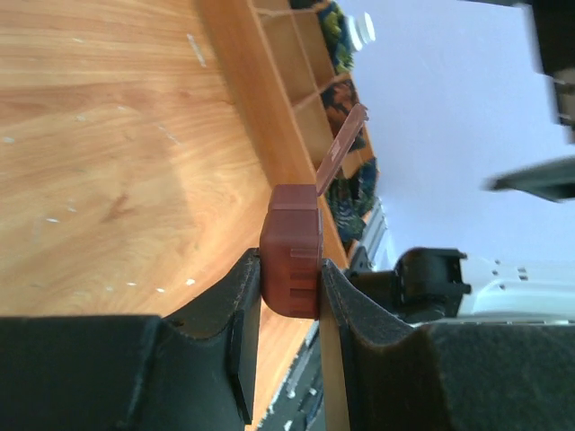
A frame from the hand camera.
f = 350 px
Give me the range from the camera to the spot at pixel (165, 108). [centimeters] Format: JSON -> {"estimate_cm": 24.6}
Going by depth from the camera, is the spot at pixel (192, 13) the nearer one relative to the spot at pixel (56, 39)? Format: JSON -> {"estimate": false}
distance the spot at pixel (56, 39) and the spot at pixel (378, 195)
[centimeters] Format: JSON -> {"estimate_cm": 67.0}
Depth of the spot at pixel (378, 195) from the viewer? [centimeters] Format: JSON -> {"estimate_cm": 77.4}
